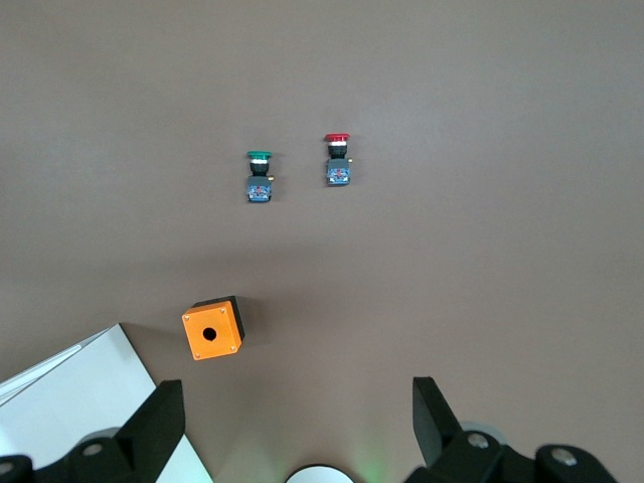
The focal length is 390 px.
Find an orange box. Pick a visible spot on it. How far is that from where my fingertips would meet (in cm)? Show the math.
Where the fingertips would meet: pixel (298, 384), depth ~ 16.4 cm
Orange box: pixel (213, 326), depth ~ 60.9 cm
Forward = object depth - fingertip depth = 60.9 - 16.4 = 44.5 cm
Right of the fingertips ~ -16.2 cm
Down from the fingertips ~ 7.1 cm
Total distance = sqrt(forward**2 + right**2 + down**2) = sqrt(44.5**2 + (-16.2)**2 + 7.1**2) = 47.9 cm
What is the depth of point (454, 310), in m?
0.665
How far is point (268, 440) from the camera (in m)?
0.713
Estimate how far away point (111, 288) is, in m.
0.668
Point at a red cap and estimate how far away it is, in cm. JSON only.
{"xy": [334, 136], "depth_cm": 60.2}
